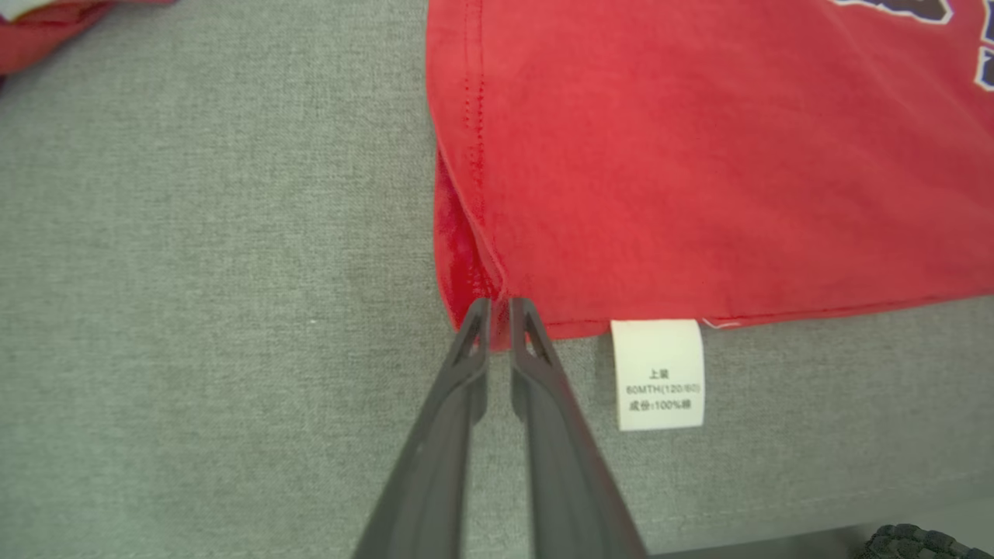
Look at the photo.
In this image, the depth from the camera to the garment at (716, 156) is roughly 0.122 meters.
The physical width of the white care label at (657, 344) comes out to 0.025 meters.
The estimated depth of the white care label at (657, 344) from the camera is 0.108 meters.
